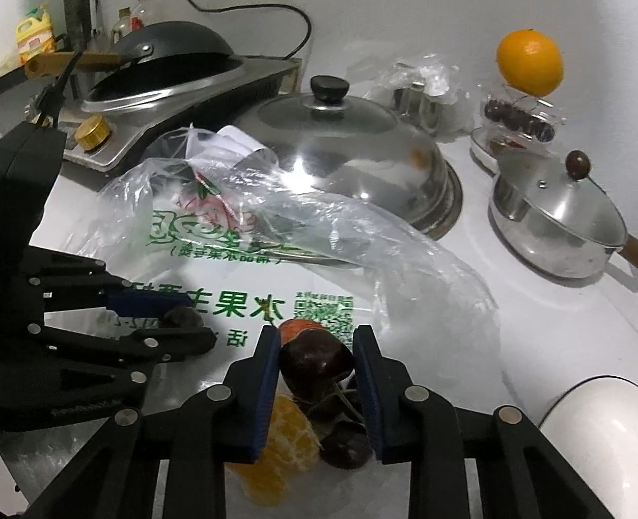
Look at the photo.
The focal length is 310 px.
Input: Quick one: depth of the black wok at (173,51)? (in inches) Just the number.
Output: 15.0
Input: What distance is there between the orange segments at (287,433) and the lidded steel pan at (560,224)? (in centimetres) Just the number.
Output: 24.6
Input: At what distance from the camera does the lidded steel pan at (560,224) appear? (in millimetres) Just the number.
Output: 199
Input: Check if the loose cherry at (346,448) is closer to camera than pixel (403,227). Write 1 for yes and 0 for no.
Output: 1
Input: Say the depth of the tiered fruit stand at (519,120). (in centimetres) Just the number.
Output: 31.8
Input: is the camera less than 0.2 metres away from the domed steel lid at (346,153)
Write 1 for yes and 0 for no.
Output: 0
